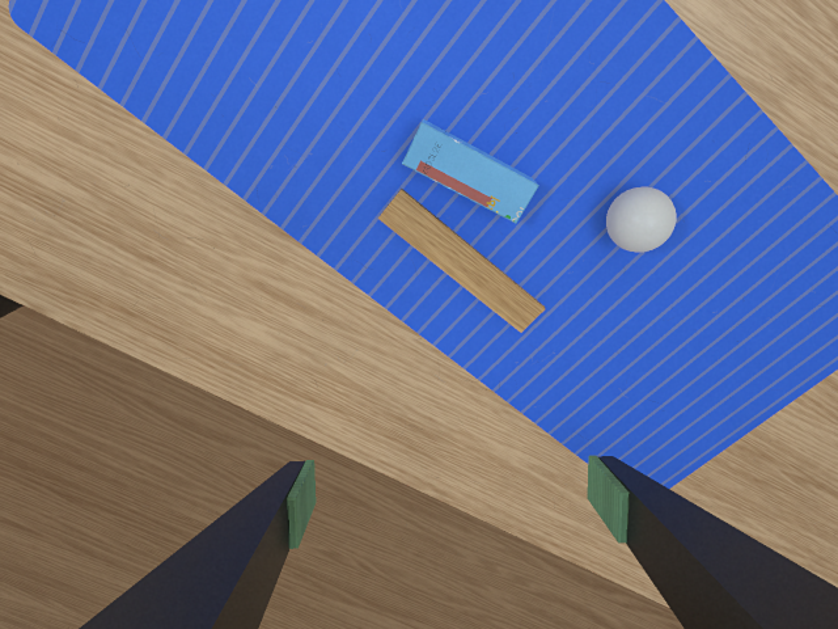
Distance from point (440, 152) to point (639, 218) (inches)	4.8 inches
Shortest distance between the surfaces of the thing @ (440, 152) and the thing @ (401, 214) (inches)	0.7 inches
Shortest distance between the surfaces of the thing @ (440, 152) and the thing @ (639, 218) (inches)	1.9 inches
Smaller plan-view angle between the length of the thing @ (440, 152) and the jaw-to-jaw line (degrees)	27°
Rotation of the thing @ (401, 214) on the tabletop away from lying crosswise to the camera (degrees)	39°
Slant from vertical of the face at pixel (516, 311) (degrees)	90°
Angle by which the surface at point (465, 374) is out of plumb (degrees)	85°
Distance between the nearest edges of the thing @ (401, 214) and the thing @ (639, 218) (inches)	2.5 inches
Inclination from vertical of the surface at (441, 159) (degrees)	90°
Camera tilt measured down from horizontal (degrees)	66°
